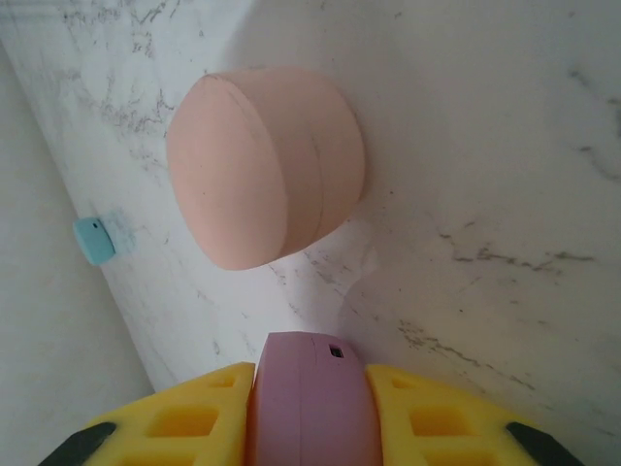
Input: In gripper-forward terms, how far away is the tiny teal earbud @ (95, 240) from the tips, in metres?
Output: 0.288 metres
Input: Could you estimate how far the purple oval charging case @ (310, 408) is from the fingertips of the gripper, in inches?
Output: 0.8 inches
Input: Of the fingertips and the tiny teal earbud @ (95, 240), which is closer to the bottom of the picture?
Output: The fingertips
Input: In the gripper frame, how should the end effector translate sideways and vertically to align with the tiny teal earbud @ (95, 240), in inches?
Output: 9.0 inches left, 4.2 inches down
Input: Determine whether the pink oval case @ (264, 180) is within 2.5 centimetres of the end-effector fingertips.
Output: No
